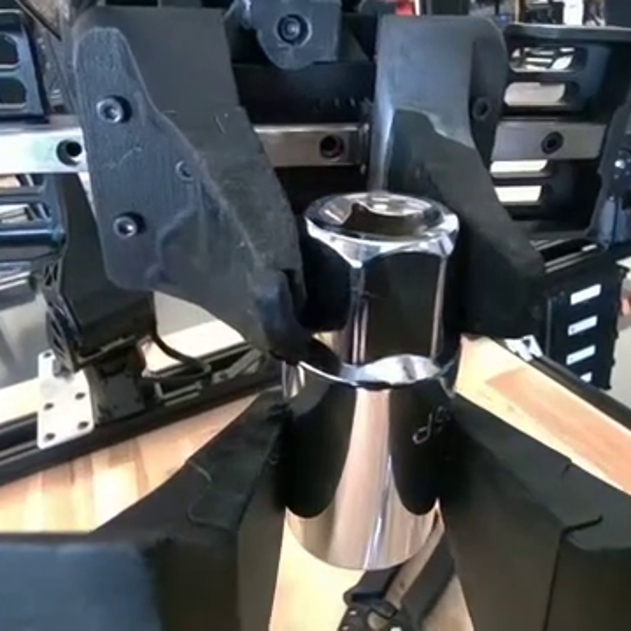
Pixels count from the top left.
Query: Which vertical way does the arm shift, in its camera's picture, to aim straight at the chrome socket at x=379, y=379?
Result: Up.
